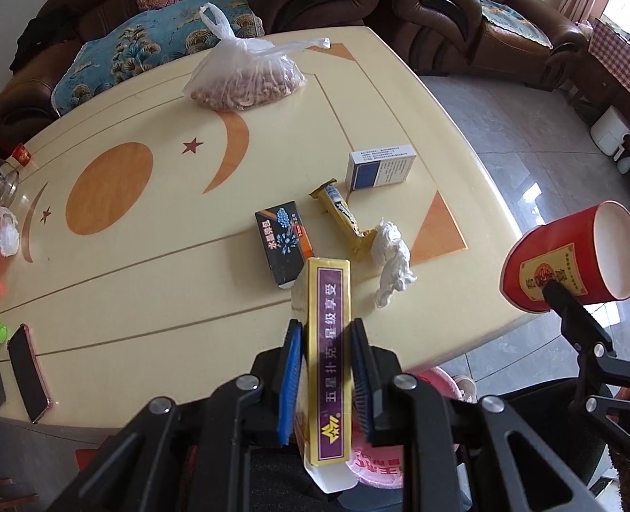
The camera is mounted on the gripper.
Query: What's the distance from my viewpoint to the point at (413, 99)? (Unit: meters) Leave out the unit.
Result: 0.467
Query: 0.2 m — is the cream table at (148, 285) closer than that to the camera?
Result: no
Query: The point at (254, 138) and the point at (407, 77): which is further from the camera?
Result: point at (407, 77)
